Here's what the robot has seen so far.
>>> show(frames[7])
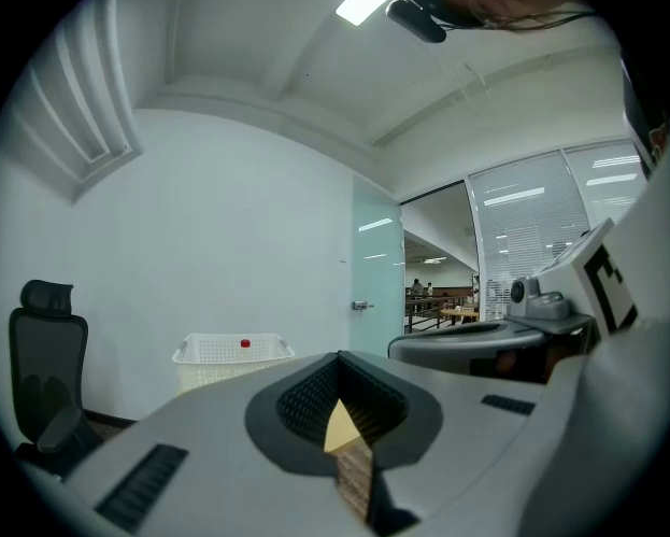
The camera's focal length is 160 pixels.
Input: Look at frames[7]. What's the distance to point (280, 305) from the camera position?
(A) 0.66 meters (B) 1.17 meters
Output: (B) 1.17 meters
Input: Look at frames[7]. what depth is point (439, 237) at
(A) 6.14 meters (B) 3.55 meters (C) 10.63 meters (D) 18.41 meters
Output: (B) 3.55 meters
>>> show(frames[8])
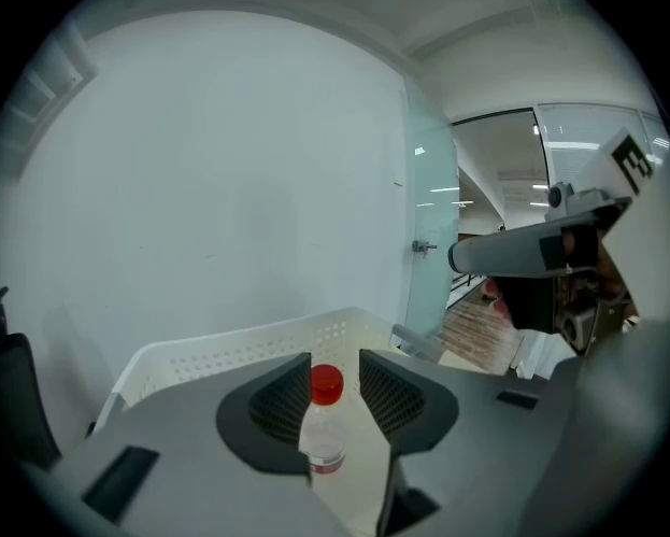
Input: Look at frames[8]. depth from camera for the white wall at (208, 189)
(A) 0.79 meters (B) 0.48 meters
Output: (B) 0.48 meters
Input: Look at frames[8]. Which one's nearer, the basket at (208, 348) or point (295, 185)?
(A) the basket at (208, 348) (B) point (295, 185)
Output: (A) the basket at (208, 348)
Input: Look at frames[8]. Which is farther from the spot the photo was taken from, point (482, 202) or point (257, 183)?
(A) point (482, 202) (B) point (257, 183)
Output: (A) point (482, 202)
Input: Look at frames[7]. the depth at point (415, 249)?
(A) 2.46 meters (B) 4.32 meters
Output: (B) 4.32 meters
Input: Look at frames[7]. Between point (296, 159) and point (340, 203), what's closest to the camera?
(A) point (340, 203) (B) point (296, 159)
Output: (B) point (296, 159)
